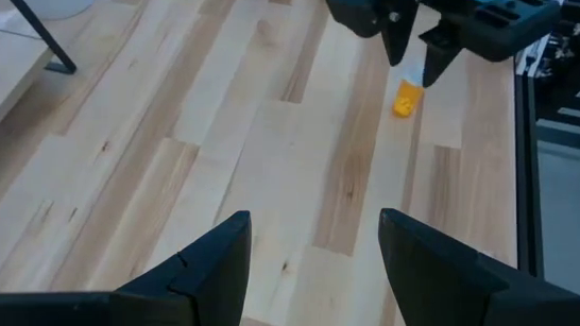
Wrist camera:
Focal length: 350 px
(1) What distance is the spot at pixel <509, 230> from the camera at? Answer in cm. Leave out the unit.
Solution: 32.1
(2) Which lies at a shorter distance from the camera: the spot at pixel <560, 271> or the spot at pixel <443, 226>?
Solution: spot at pixel <443, 226>
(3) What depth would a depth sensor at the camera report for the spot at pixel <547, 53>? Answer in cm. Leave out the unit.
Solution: 51.6
